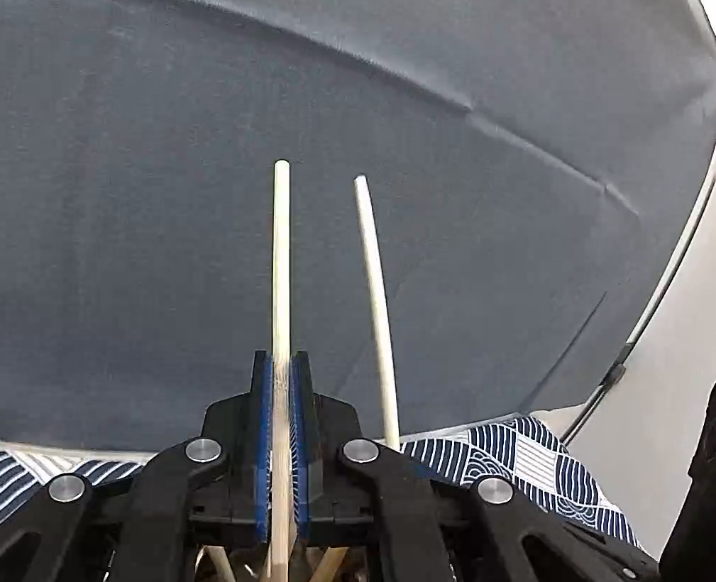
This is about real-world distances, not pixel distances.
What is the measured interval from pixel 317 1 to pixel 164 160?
0.350 feet

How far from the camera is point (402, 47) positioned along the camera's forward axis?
20.7 cm

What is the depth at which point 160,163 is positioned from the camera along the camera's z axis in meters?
0.184

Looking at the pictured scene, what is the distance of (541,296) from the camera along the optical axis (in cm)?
41.4

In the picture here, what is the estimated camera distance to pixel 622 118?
1.103ft

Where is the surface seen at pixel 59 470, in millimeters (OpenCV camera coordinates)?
(-212, 140, 249)

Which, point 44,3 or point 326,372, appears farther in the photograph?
point 326,372

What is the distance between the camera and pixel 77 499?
2.36 inches

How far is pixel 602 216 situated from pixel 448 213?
0.221 metres

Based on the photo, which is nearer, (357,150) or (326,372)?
(357,150)

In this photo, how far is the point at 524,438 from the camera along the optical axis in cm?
54.1

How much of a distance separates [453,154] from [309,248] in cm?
10.9

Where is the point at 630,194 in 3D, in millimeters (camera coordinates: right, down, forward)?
(306, -96, 406)

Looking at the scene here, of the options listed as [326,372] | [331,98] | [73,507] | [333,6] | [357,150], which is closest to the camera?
[73,507]

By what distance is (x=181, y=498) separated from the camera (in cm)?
6.6

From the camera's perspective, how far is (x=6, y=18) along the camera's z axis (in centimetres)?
11.0

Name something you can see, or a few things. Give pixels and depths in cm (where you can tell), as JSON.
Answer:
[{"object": "grey backdrop", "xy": [137, 114], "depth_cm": 16.6}, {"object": "pale chopstick", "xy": [281, 262]}]

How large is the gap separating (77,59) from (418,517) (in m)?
0.200
